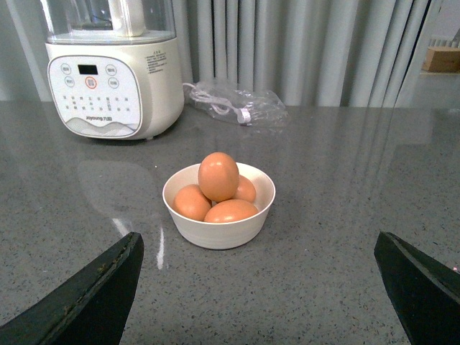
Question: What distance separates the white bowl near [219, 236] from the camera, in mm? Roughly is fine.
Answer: approximately 270 millimeters

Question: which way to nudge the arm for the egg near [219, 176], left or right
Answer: left

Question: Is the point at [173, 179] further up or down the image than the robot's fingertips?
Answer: up

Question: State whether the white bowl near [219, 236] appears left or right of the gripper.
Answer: left

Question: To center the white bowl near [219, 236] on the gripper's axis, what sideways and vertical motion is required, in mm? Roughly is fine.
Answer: left by 19 millimeters, then down by 114 millimeters

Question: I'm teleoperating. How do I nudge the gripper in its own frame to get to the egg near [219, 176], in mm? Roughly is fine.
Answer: left by 20 millimeters, then down by 72 millimeters, then forward by 168 millimeters

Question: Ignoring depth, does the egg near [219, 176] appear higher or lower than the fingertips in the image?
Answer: higher

